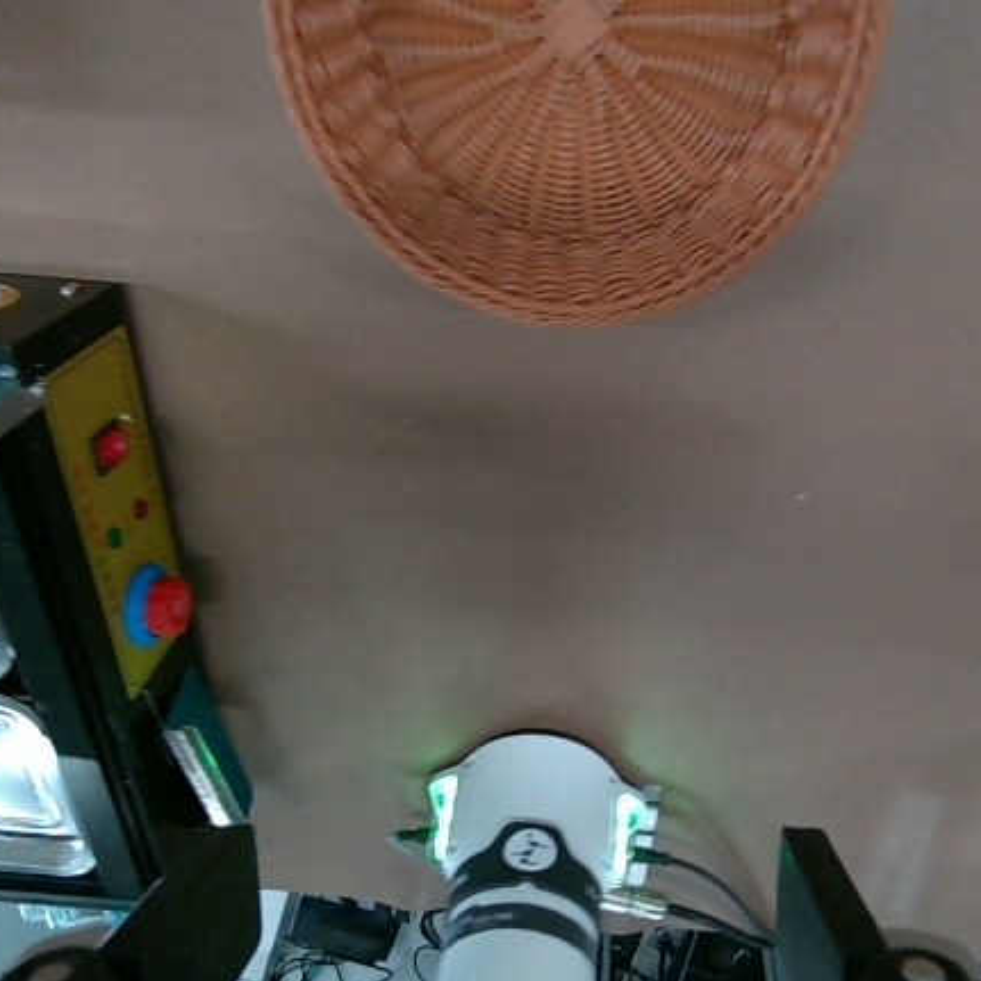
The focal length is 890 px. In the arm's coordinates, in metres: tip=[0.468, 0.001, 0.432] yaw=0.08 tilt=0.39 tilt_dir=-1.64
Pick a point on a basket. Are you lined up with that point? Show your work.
Basket: at (567, 160)
Going straight down, the gripper lands at: (603, 293)
Error right in the picture ≈ -0.021 m
Error up in the picture ≈ 0.064 m
Picture right, in the arm's axes = (cos(yaw), sin(yaw)) = (cos(0.08), sin(0.08)) = (0.997, 0.080)
Picture up, in the arm's axes = (-sin(yaw), cos(yaw)) = (-0.080, 0.997)
Move = error right · picture right + error up · picture up = -0.021 · (0.997, 0.080) + 0.064 · (-0.080, 0.997) = (-0.026, 0.062) m
Goal = tip + move = (0.468, 0.001) + (-0.026, 0.062) = (0.442, 0.063) m
Length of the move = √((-0.026)² + 0.062²) = 0.067 m
Lined up (within 0.02 m)? 0.067 ≥ 0.02, so no
